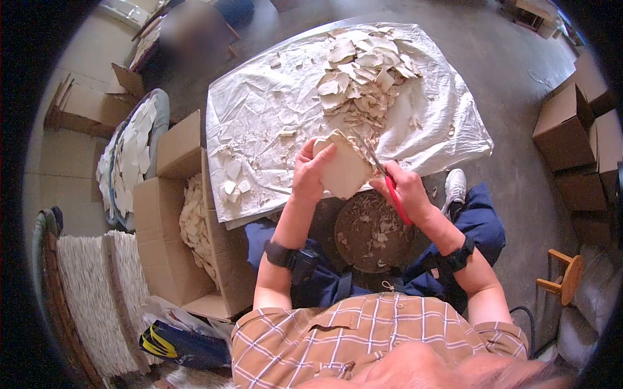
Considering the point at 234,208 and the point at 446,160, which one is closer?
the point at 446,160

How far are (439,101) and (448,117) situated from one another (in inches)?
2.03

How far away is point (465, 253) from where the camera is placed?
27.1 cm

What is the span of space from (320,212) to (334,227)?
3.16 inches

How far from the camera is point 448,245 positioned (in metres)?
0.286

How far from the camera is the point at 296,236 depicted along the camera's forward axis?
33.6 centimetres

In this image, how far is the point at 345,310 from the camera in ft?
0.875

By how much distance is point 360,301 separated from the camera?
28.6 cm

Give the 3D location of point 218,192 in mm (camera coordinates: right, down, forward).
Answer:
(-338, -45, 559)

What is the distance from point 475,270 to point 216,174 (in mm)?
712

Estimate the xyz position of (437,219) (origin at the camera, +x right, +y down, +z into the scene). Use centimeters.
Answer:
(18.2, 2.1, 29.0)

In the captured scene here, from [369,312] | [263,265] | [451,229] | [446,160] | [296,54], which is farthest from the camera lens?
[296,54]

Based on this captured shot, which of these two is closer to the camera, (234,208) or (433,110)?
(433,110)

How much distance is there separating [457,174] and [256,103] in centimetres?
75.9

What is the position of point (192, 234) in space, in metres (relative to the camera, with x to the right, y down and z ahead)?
(-0.587, 0.123, 0.731)

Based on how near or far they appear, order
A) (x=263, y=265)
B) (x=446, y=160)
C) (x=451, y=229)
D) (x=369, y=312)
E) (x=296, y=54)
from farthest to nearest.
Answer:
(x=296, y=54), (x=446, y=160), (x=263, y=265), (x=451, y=229), (x=369, y=312)

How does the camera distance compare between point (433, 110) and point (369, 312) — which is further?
point (433, 110)

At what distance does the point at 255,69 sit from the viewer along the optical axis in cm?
55.7

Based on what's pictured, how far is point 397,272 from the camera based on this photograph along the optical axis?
0.561m

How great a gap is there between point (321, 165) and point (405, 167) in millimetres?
239

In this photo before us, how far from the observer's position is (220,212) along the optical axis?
56.1 centimetres

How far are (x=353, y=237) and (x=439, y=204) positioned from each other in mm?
367

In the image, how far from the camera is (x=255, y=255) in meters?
0.406
